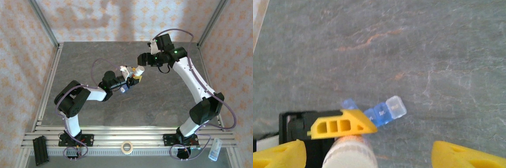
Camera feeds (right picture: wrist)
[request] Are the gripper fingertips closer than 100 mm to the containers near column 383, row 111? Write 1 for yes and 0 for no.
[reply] 0
